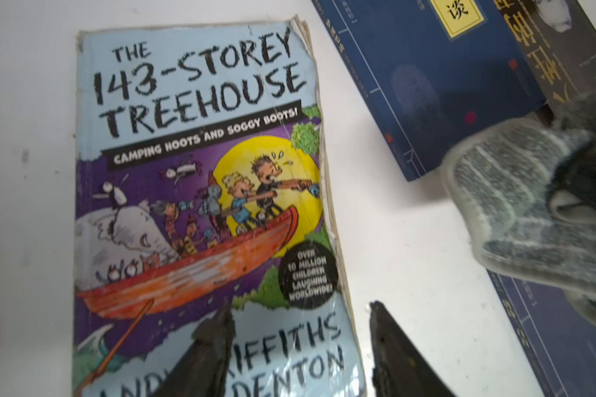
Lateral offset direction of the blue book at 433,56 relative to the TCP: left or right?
Right.
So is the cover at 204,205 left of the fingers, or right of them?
Left.
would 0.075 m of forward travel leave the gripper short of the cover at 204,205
Nope.
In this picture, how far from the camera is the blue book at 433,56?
0.185 m.
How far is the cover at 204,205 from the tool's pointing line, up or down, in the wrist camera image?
0.018 m up.
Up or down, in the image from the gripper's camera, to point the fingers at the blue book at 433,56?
Up.
